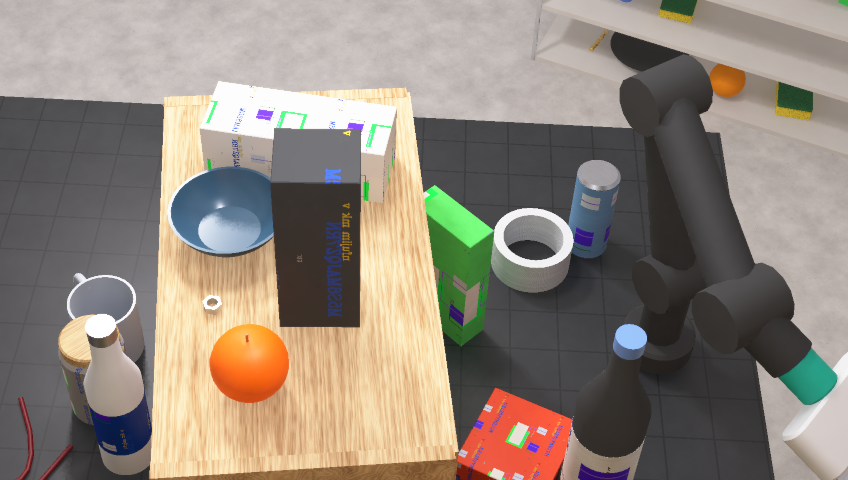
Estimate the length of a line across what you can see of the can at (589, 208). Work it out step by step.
True size ≈ 5.0 cm
Opposite edges: (572, 205), (612, 213)
Size in pixels = sqrt((612 - 572)^2 + (213 - 205)^2) = 41 px
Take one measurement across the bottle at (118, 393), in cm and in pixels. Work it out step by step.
True size ≈ 5.7 cm
Opposite edges: (88, 401), (143, 387)
Size in pixels = sqrt((143 - 88)^2 + (401 - 387)^2) = 57 px
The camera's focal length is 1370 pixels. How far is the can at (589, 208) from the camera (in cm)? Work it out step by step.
Distance from the camera = focal length * true size / size in pixels = 1370 * 5.0 / 41 = 167.1 cm
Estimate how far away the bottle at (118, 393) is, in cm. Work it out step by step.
Distance from the camera = focal length * true size / size in pixels = 1370 * 5.7 / 57 = 137.0 cm
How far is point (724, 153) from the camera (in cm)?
282.5
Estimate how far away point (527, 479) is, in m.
1.504
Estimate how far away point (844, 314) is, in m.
2.552
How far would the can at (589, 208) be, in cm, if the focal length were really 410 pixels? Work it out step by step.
Distance from the camera = focal length * true size / size in pixels = 410 * 5.0 / 41 = 50.0 cm
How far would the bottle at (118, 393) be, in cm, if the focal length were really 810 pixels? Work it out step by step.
Distance from the camera = focal length * true size / size in pixels = 810 * 5.7 / 57 = 81.0 cm
